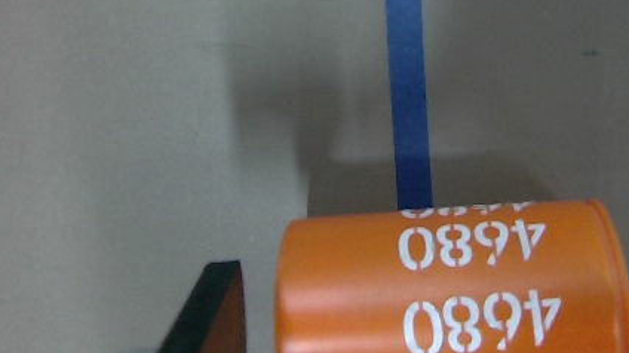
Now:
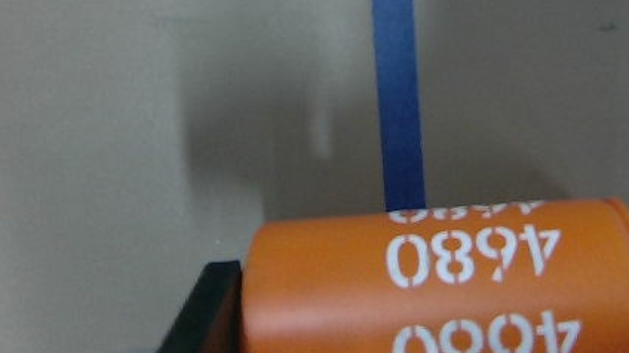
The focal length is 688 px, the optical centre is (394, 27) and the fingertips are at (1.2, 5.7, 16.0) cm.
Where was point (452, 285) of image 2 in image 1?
[453, 268]
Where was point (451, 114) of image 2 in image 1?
[455, 129]
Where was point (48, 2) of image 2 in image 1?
[110, 28]
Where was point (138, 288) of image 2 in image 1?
[182, 279]
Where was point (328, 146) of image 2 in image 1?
[349, 154]
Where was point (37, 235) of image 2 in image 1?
[95, 232]
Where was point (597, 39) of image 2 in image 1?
[581, 63]
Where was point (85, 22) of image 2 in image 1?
[141, 46]
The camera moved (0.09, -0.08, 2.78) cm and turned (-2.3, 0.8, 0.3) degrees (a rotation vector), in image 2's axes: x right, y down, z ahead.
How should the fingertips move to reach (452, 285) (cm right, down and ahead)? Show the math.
Same point in image 1: (453, 268)
Lens distortion: small
Corrected for the turn = (453, 268) rotated by (2.3, -0.8, -0.3) degrees = (444, 237)
Disparity in y = 237 - 285 = -48 px
Pixels from centre = 237 - 27 = 210 px
Depth = (focal length × move down - pixels from centre × move ahead) / disparity = (688 × (-0.08) - 210 × 2.78) / (-48) = (-55.04 - 583.8) / (-48) = -638.84 / (-48) = 13.3 cm
Right of the camera = (x - centre x) × depth / focal length = (452 - 394) × 13.3 / 688 = 1.1 cm
Down from the camera = (y - centre y) × depth / focal length = (285 - 27) × 13.3 / 688 = 5.0 cm
Offset = (right, down, depth) - fingertips = (1.1, 5.0, 13.3) - (1.2, 5.7, 16.0) = (-0.1, -0.7, -2.7) cm
Would closing now pinch that exact spot? maybe
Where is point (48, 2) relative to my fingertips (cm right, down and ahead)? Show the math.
Same point in image 1: (110, 28)
Lens distortion: small
Corrected for the turn = (110, 28) rotated by (2.3, -0.8, -0.3) degrees = (98, 2)
Disparity in x = 98 - 48 = 50 px
Pixels from centre = 98 - 394 = -296 px
Depth = (focal length × move right - pixels from centre × move ahead) / disparity = (688 × 0.09 - (-296) × 2.78) / 50 = (61.92 - (-822.88)) / 50 = 884.8 / 50 = 17.7 cm
Right of the camera = (x - centre x) × depth / focal length = (48 - 394) × 17.7 / 688 = -8.9 cm
Down from the camera = (y - centre y) × depth / focal length = (2 - 27) × 17.7 / 688 = -0.6 cm
Offset = (right, down, depth) - fingertips = (-8.9, -0.6, 17.7) - (1.2, 5.7, 16.0) = (-10.1, -6.3, 1.7) cm
Would closing now pinch that exact spot? no
